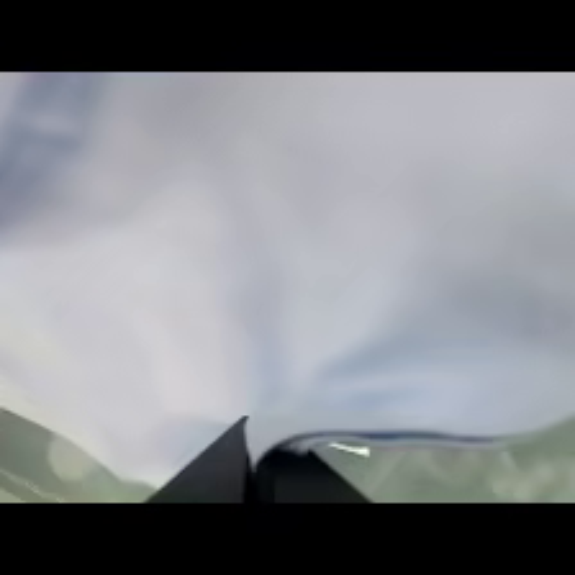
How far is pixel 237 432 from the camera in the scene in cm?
17.8

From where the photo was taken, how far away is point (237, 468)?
15.1 cm

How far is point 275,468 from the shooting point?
0.505ft

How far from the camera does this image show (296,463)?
0.153 meters

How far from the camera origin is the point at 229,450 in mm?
163

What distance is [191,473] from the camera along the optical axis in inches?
5.76

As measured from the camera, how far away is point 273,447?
167 mm
